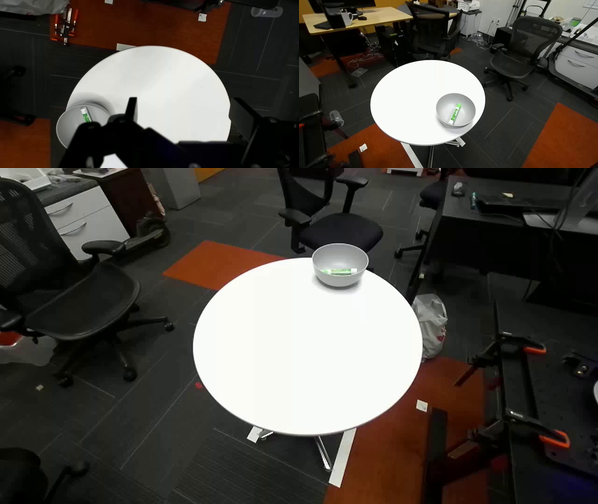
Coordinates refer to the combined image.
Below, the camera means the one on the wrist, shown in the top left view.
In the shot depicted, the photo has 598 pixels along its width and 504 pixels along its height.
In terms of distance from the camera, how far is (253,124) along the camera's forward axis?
12.3 centimetres

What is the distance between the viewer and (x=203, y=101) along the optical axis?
62.0cm

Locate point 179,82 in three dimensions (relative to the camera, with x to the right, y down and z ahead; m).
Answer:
(0.098, -0.009, 0.586)

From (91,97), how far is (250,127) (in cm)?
51.3

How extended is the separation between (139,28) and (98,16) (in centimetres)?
28.1

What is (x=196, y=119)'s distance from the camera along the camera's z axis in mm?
639

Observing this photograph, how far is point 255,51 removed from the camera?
1.36 metres

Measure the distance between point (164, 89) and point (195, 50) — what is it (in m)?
0.82

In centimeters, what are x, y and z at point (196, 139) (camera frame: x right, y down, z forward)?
(17.5, 21.1, 66.4)

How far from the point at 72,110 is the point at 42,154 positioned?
1177 millimetres

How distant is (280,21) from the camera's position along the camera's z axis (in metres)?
1.31

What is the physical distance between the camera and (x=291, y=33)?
4.425 feet

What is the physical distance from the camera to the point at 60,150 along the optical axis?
1.42 m

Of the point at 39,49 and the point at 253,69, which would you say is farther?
the point at 253,69

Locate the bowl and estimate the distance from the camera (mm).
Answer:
[66, 123], 560 mm

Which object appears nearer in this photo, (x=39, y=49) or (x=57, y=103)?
(x=39, y=49)

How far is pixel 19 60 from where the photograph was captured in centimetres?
117.8

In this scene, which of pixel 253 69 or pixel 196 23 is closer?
pixel 196 23
